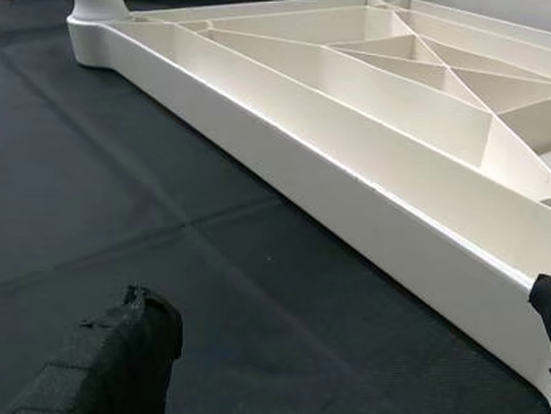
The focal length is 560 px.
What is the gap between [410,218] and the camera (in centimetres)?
22.5

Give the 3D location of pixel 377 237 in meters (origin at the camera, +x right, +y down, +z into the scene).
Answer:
(0.047, 0.014, 0.251)

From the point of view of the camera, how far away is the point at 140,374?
0.084 meters

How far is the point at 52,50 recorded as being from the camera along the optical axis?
55.9cm

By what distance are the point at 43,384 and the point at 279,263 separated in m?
0.203

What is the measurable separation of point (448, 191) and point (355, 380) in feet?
0.350

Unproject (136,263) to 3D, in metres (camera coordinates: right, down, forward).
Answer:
(-0.064, 0.027, 0.268)

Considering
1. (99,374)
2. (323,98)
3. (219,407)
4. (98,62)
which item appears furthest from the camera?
(98,62)

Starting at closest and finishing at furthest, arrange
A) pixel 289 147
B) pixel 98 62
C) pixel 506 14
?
1. pixel 289 147
2. pixel 98 62
3. pixel 506 14

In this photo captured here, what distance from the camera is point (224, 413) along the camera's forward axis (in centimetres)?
19.1

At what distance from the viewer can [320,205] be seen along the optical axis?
11.18 inches

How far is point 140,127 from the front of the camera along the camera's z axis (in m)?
0.408

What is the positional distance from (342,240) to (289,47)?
9.24 inches

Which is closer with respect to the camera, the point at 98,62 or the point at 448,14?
the point at 98,62

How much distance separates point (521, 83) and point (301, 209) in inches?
7.62

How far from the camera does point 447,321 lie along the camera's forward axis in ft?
0.771

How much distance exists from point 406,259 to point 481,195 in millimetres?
50

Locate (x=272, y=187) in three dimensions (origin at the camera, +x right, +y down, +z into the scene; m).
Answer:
(-0.001, -0.011, 0.338)

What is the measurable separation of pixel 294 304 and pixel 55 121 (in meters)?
0.253

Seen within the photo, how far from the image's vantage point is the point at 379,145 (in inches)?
11.99

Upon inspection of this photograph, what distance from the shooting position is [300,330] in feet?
0.750

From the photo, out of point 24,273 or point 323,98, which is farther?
point 323,98

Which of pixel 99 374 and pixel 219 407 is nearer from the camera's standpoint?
pixel 99 374
